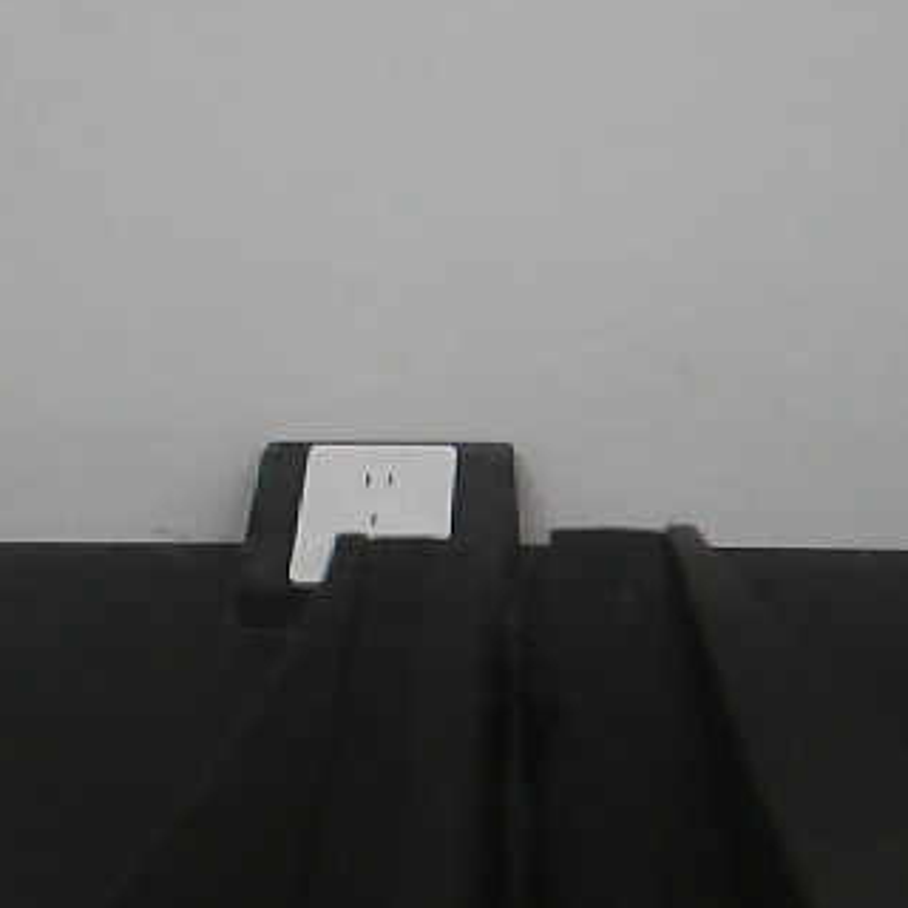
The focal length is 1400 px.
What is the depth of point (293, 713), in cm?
9.3
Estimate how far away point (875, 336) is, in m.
0.781
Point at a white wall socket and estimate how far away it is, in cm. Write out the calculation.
Location: (364, 489)
Edges: (299, 515), (449, 515)
Span in pixels = 449 − 299 = 150 px
Actual span ≈ 8.4 cm
Depth = focal length × actual span / span in pixels = 1400 × 8.4 / 150 = 78.4 cm
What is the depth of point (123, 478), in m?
0.845
